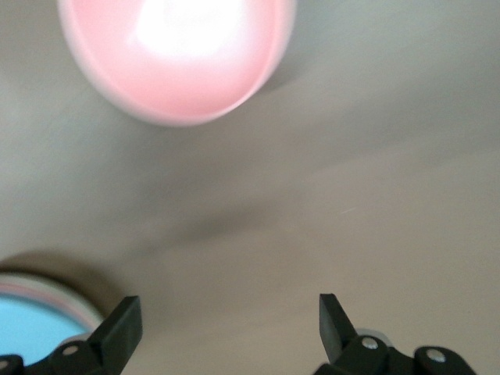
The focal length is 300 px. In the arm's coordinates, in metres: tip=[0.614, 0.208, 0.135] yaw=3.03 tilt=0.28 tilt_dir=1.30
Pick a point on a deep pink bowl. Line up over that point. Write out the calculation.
Deep pink bowl: at (171, 54)
Going straight down, the gripper lands at: (245, 196)
Error right in the picture ≈ -0.052 m
Error up in the picture ≈ 0.126 m
Picture right, in the arm's axes = (cos(yaw), sin(yaw)) = (cos(3.03), sin(3.03)) = (-0.994, 0.111)
Picture up, in the arm's axes = (-sin(yaw), cos(yaw)) = (-0.111, -0.994)
Move = error right × picture right + error up × picture up = -0.052 × (-0.994, 0.111) + 0.126 × (-0.111, -0.994) = (0.038, -0.131) m
Target = tip + move = (0.614, 0.208) + (0.038, -0.131) = (0.652, 0.077) m
Length of the move = √(0.038² + (-0.131)²) = 0.136 m
Lined up already (within 0.02 m)? 0.136 ≥ 0.02, so no
